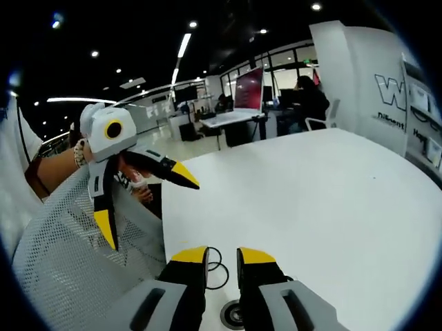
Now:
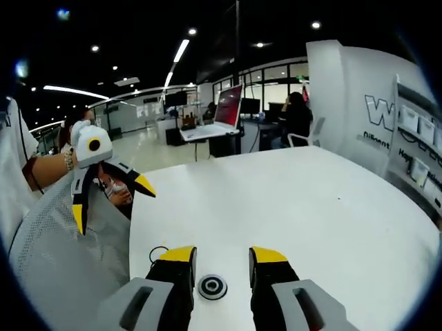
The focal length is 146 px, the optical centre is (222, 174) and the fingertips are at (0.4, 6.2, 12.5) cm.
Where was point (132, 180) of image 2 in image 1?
[167, 170]
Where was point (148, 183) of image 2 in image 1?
[188, 173]
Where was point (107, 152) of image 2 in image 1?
[131, 138]
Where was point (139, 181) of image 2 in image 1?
[176, 170]
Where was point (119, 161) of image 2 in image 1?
[146, 148]
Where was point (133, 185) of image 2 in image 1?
[169, 176]
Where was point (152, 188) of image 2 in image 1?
[193, 178]
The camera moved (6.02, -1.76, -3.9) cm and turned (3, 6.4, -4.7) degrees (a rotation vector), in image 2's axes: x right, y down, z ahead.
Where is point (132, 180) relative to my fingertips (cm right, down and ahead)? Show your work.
Match in image 1: (167, 170)
Lens distortion: too large to triangulate
Estimated depth: about 22.4 cm
Right of the camera: about -16.1 cm
Down from the camera: about 1.0 cm
Offset = (right, down, depth) - fingertips = (-16.1, 1.0, 22.4) - (0.4, 6.2, 12.5) = (-16.5, -5.2, 9.9) cm
If I closed now, would that point be between the fingertips? no
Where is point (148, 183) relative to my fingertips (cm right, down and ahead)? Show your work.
Match in image 1: (188, 173)
Lens distortion: too large to triangulate
Estimated depth: about 23.6 cm
Right of the camera: about -13.3 cm
Down from the camera: about 1.6 cm
Offset = (right, down, depth) - fingertips = (-13.3, 1.6, 23.6) - (0.4, 6.2, 12.5) = (-13.7, -4.6, 11.1) cm
If I closed now, would that point be between the fingertips? no
